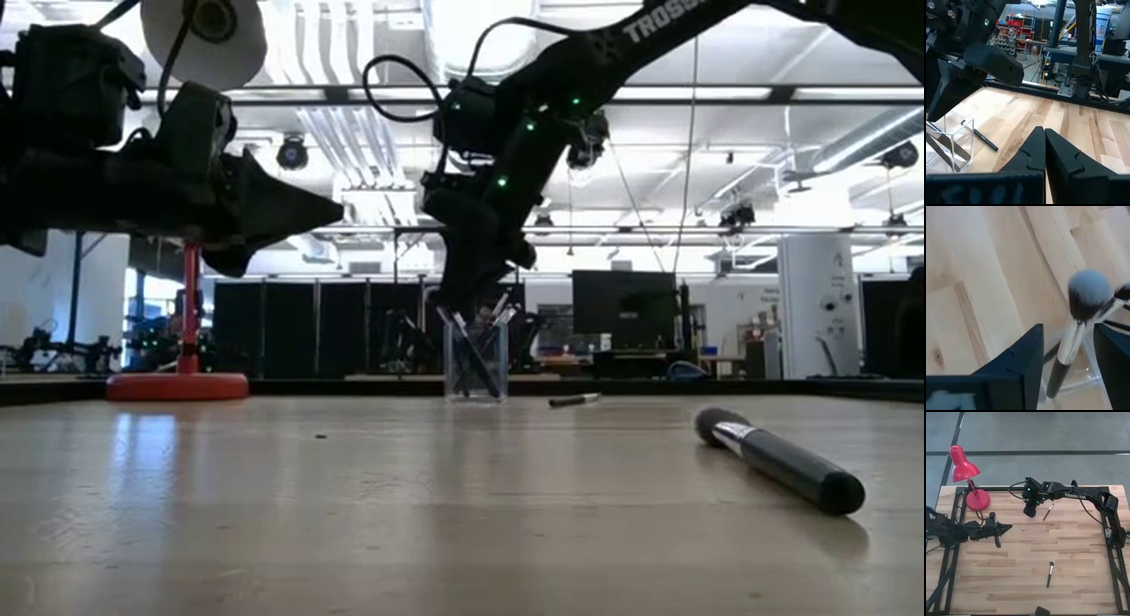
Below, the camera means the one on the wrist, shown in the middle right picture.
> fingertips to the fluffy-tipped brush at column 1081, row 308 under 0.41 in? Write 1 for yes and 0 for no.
0
